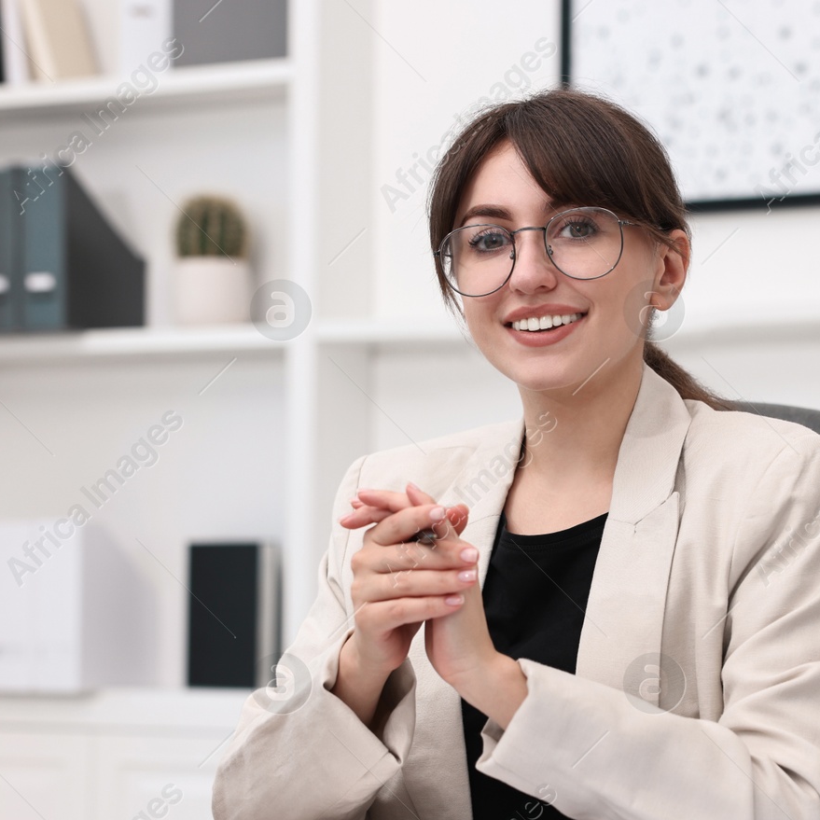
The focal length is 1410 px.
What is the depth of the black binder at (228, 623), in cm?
271.7
